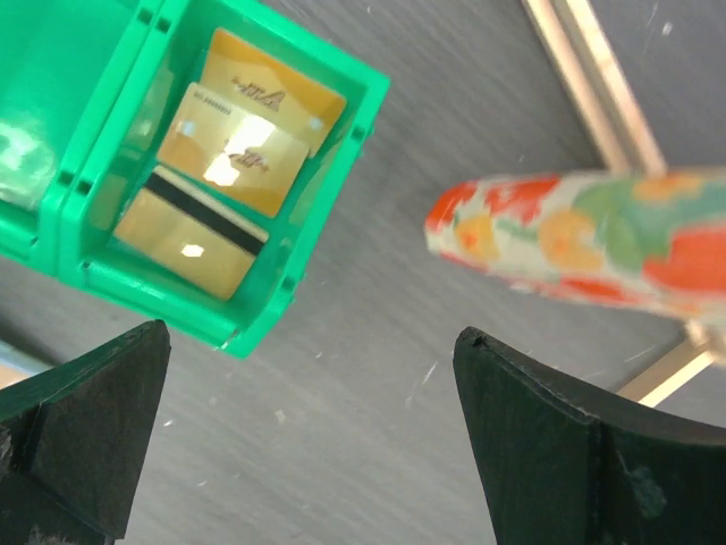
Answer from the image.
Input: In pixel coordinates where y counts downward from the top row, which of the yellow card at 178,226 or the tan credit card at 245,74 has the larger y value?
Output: the yellow card
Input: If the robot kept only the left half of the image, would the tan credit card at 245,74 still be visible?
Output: yes
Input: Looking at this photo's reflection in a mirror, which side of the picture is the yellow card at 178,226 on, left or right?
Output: right
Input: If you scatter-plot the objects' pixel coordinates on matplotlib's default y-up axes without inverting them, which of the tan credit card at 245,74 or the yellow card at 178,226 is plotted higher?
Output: the yellow card
